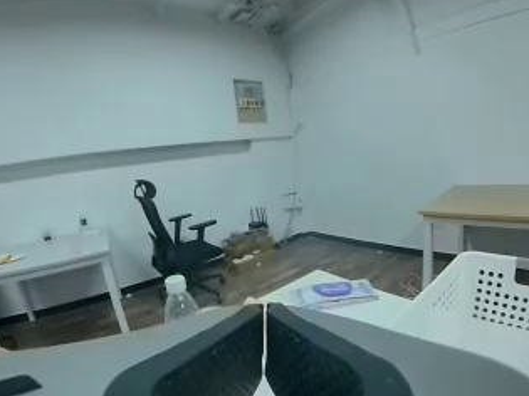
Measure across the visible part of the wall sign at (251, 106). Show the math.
True size: about 55.5 cm
Edges: (248, 81), (253, 123)
Size in pixels = sqrt((253 - 248)^2 + (123 - 81)^2) = 42 px
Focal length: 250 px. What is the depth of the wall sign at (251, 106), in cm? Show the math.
Depth = focal length * true size / size in pixels = 250 * 55.5 / 42 = 330.4 cm
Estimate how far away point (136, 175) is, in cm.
242.1
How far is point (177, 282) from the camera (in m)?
0.382
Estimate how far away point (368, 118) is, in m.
2.614
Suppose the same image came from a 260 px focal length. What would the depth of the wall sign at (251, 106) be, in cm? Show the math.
Depth = focal length * true size / size in pixels = 260 * 55.5 / 42 = 343.6 cm
